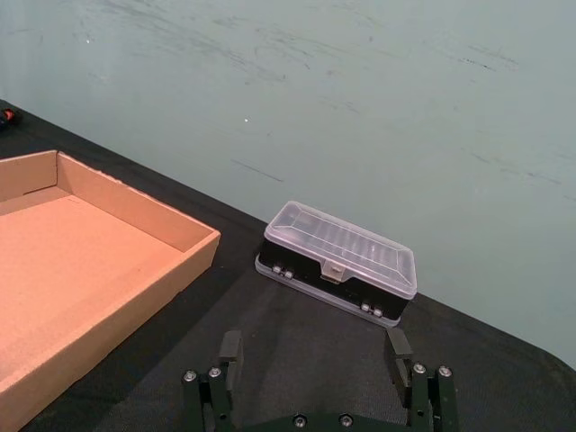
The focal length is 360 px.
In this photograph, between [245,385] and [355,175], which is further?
[355,175]

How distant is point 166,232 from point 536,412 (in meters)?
0.381

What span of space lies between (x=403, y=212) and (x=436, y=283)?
0.526 feet

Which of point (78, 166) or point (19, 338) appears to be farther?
point (78, 166)

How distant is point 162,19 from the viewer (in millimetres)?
697

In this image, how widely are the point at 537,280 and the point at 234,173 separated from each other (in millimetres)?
616

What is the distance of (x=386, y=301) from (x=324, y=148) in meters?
0.402

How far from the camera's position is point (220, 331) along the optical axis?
0.279 meters

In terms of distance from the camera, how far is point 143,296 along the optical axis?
0.784ft

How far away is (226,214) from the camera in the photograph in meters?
0.445

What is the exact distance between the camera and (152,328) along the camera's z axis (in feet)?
0.859

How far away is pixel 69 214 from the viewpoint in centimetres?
34.6

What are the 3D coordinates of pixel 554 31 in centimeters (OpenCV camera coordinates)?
(38.2, -26.5, 50.2)

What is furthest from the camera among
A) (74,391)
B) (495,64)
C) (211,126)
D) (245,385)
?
(211,126)

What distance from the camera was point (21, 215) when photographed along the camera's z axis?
322 mm

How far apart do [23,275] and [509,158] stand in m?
0.660

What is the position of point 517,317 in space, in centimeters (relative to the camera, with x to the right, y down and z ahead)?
(44.1, 19.2, 67.1)

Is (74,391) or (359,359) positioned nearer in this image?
(74,391)

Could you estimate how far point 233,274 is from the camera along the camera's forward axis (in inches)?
13.68

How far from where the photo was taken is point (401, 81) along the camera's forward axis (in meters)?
0.591

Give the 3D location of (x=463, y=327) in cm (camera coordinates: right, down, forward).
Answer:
(19.8, 12.4, 39.6)

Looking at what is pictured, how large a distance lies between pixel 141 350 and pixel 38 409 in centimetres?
6.6

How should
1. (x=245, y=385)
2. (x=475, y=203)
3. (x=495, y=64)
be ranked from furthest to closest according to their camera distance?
(x=475, y=203)
(x=495, y=64)
(x=245, y=385)
